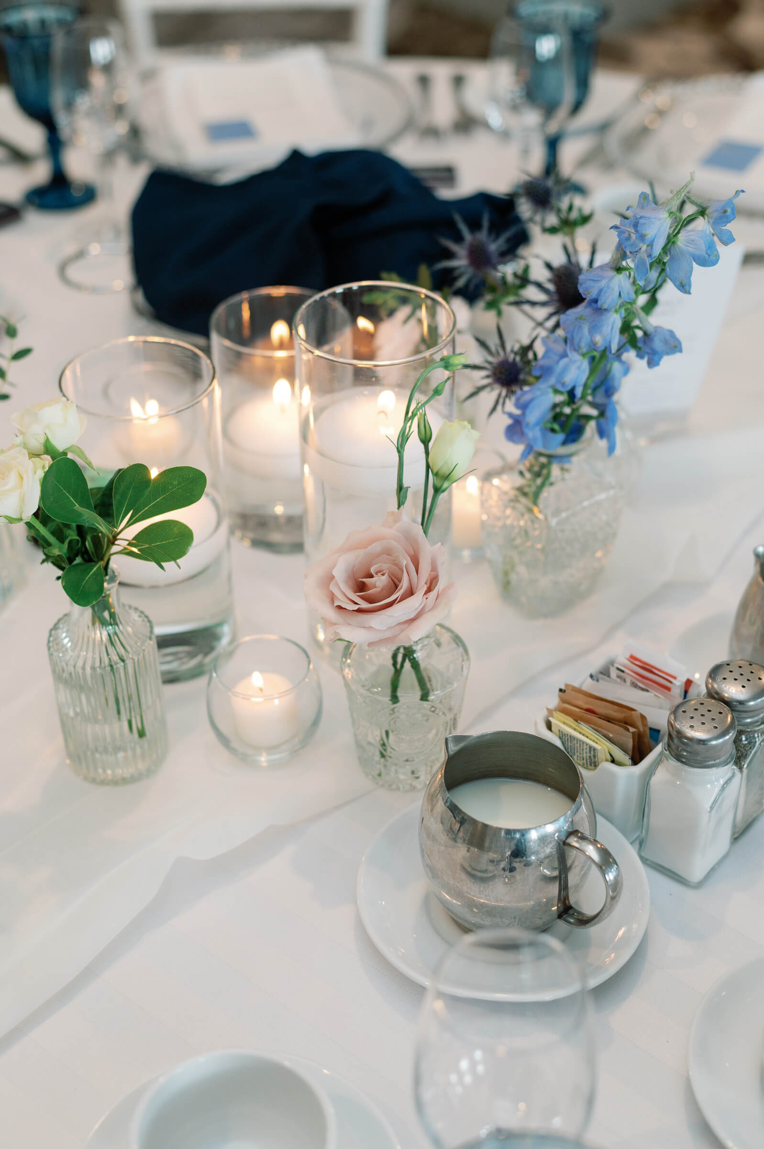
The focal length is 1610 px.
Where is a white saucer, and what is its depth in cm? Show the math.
Position in the image: (434, 929)
Opposite edges: (356, 895), (646, 918)
Span in the image = √((646 - 356)² + (918 - 895)²) = 291 px
Real span ≈ 13.7 cm
Depth = focal length × real span / span in the image = 1610 × 13.7 / 291 = 75.8 cm
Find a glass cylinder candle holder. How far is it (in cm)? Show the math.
Position in the image: (367, 408)
Opposite edges: (332, 656), (384, 280)
Span in the image = √((384 - 332)² + (656 - 280)²) = 380 px
Real span ≈ 19.6 cm
Depth = focal length × real span / span in the image = 1610 × 19.6 / 380 = 83.0 cm
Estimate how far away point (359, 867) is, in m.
0.787
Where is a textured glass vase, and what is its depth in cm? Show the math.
Position in the image: (108, 688)
Opposite edges: (108, 573), (119, 780)
Span in the image = √((119 - 108)² + (780 - 573)²) = 207 px
Real span ≈ 10.3 cm
Depth = focal length × real span / span in the image = 1610 × 10.3 / 207 = 80.1 cm
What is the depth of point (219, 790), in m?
0.819
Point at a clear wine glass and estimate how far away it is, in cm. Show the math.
Position in the image: (99, 133)
Opposite edges: (87, 18), (104, 292)
Span in the image = √((104 - 87)² + (292 - 18)²) = 275 px
Real span ≈ 20.4 cm
Depth = focal length × real span / span in the image = 1610 × 20.4 / 275 = 119.4 cm
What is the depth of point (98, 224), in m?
1.258
